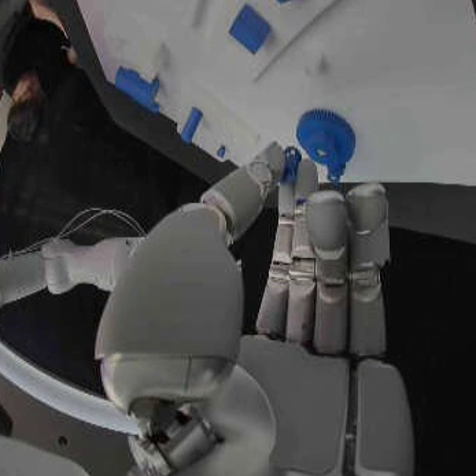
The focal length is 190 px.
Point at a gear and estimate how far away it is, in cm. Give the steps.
Position in the image: (321, 136)
Edge pixels: (306, 113), (347, 162)
Size in pixels = √((347 − 306)² + (162 − 113)²) = 64 px
Real size ≈ 5.7 cm
Depth = focal length × real size / size in pixels = 190 × 5.7 / 64 = 16.9 cm
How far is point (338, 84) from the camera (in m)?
0.114
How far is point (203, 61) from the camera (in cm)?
15.0
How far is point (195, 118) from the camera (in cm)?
21.5
